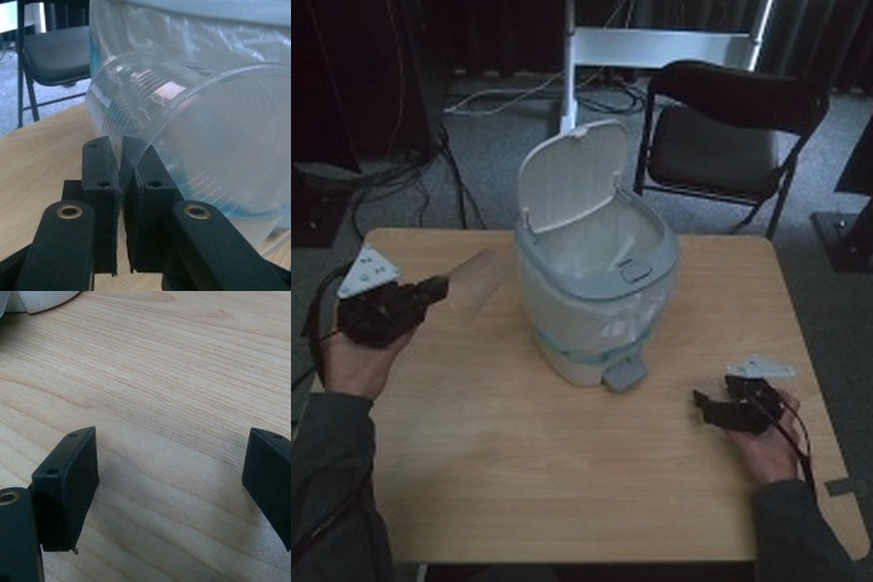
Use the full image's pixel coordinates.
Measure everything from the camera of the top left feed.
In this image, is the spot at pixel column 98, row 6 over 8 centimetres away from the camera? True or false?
True
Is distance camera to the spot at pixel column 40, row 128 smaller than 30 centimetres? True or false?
False
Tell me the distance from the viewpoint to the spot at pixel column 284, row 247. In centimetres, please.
36.2
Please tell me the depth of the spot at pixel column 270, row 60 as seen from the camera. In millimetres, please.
172
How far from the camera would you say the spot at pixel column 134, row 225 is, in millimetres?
85
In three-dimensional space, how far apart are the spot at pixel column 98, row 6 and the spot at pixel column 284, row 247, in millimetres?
313
